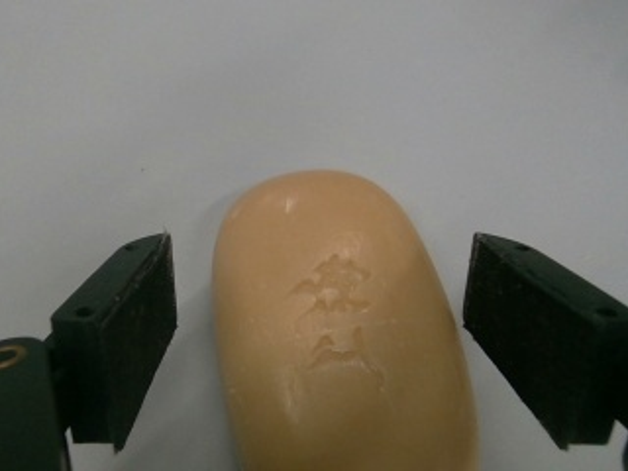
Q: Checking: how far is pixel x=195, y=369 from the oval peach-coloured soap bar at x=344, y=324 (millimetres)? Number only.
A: 46
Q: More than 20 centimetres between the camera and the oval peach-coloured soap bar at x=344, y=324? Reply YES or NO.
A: NO
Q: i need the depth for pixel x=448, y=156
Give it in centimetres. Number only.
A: 15.2
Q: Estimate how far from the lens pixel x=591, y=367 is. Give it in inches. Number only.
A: 2.7
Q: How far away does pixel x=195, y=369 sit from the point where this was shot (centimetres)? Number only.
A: 11.4
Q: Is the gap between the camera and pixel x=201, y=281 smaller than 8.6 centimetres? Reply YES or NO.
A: NO
